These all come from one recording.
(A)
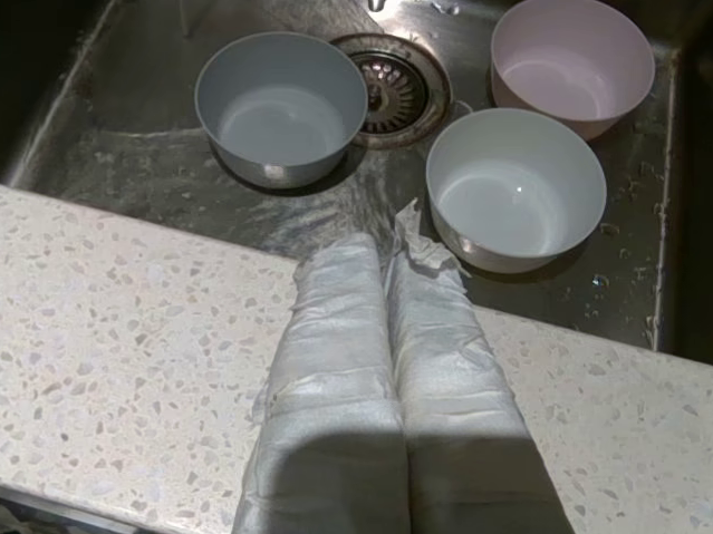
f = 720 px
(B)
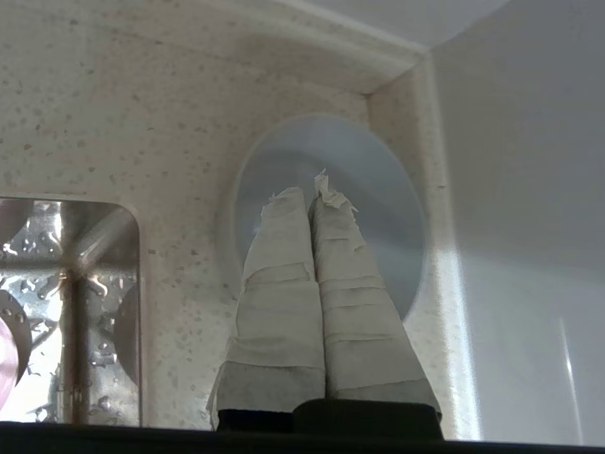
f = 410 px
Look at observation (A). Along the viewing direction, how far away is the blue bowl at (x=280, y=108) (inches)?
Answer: ~21.8 inches
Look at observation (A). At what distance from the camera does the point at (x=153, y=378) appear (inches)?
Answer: ~8.4 inches
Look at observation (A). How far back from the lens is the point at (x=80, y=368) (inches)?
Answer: ~8.4 inches
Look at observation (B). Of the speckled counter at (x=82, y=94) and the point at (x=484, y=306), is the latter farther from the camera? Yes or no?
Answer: Yes
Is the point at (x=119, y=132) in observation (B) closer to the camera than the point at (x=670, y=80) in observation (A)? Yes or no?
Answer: Yes
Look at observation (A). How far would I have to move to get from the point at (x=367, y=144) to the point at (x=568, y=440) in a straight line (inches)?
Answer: ~14.2 inches
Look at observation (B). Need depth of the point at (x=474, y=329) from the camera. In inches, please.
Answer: ~10.6 inches
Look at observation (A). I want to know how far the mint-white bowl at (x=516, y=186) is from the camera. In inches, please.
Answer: ~21.0 inches
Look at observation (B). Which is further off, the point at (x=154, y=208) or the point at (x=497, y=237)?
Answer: The point at (x=497, y=237)
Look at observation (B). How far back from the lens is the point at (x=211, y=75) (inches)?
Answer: ~9.2 inches
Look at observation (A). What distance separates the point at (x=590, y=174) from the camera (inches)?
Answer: ~20.4 inches
